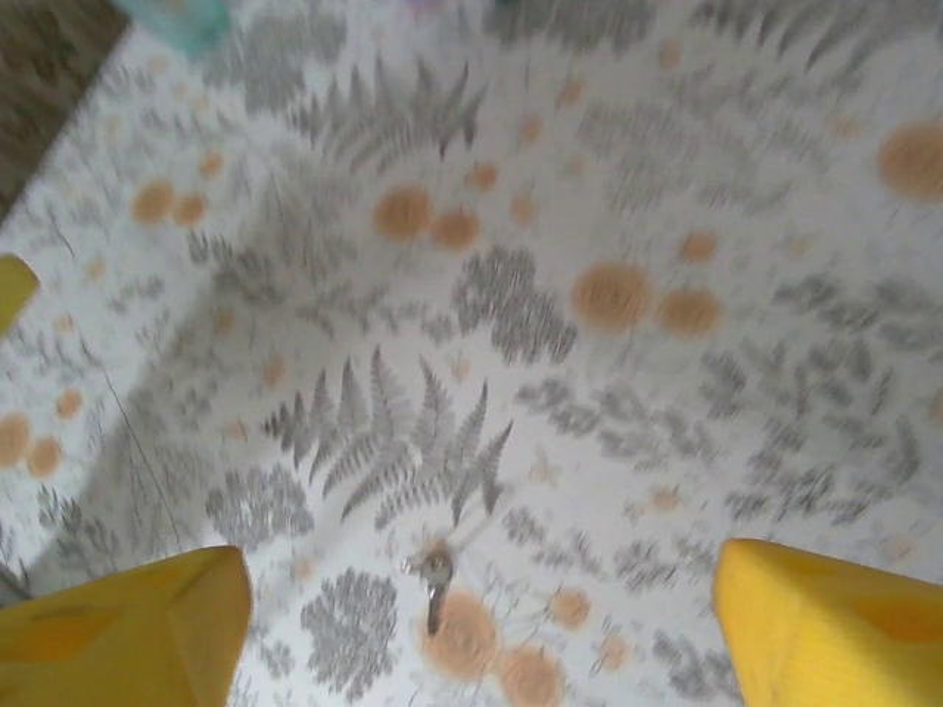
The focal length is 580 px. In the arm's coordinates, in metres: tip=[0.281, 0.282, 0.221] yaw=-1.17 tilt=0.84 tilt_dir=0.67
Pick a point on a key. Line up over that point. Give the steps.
Key: pixel (435, 579)
Where the gripper would land: (601, 568)
Gap right in the image ≈ -0.085 m
Gap up in the image ≈ -0.004 m
Image right, in the arm's axes = (cos(yaw), sin(yaw)) = (cos(-1.17), sin(-1.17)) = (0.390, -0.921)
Image up, in the arm's axes = (-sin(yaw), cos(yaw)) = (0.921, 0.390)
Move = gap right × image right + gap up × image up = -0.085 × (0.390, -0.921) + (-0.004) × (0.921, 0.390) = (-0.037, 0.077) m
New position = tip + move = (0.281, 0.282) + (-0.037, 0.077) = (0.244, 0.359) m
Distance to move = √((-0.037)² + 0.077²) = 0.085 m
Lined up to begin with (within 0.02 m)? 0.085 ≥ 0.02, so no
